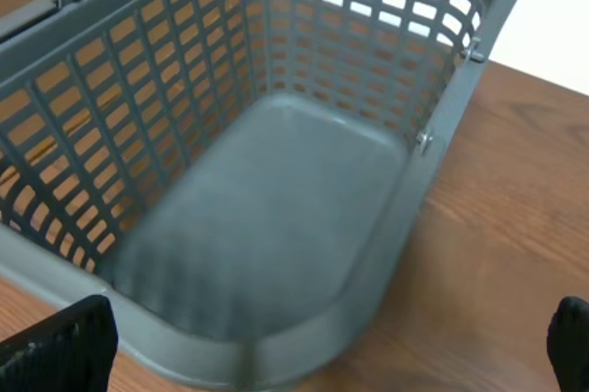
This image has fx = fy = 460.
To bring the tool in line with the grey basket @ (167,144), nudge it left.
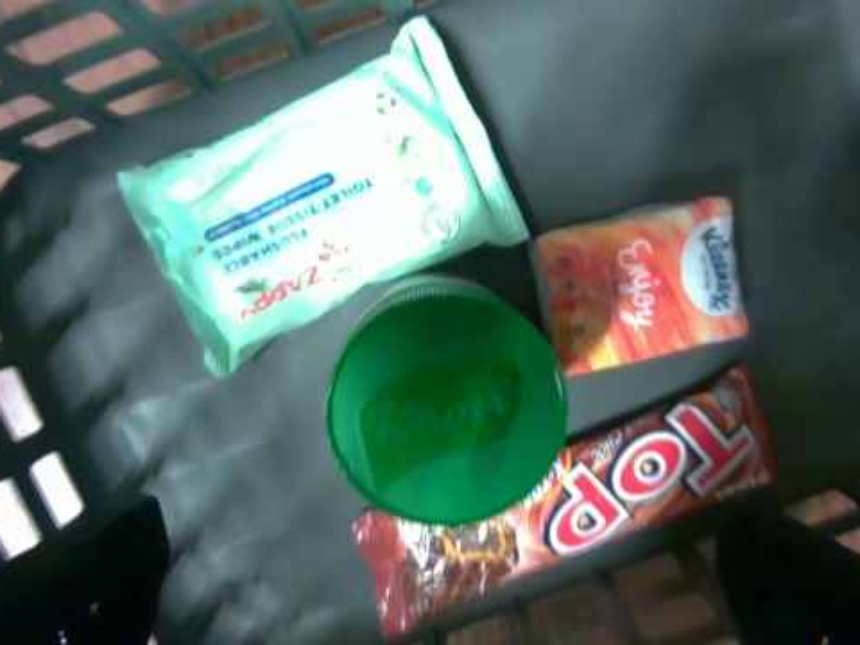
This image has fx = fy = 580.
To bring the tool in line with the orange packet @ (642,303), nudge it right.
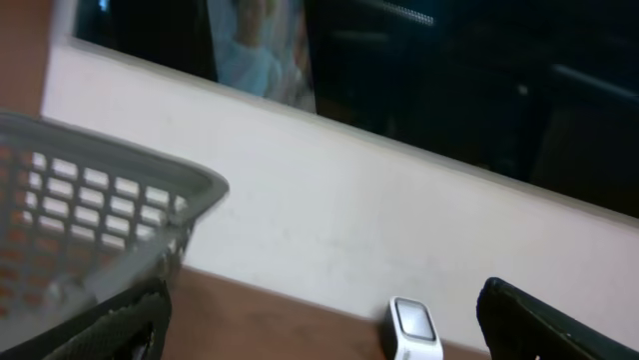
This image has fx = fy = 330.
To bring the tool in line with the grey basket @ (105,201), nudge it left.
